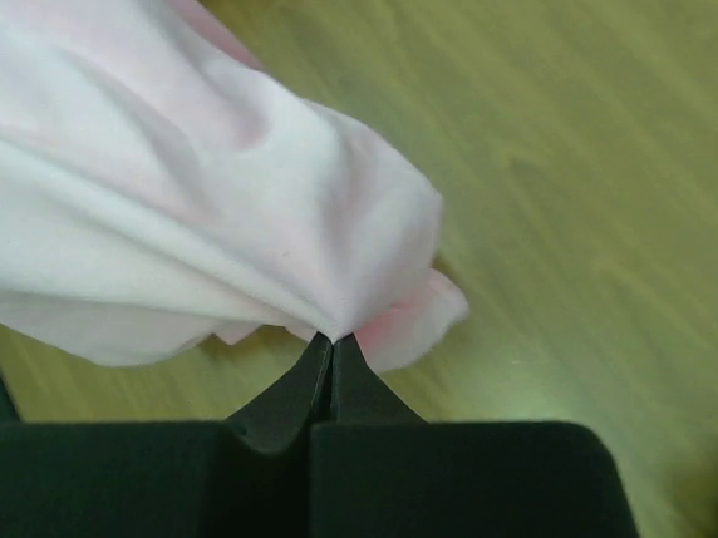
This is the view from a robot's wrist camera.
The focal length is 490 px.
fabric in view: True.
the spot at pixel x=544, y=178 distance from the spot at pixel x=618, y=384 (millimeters): 159
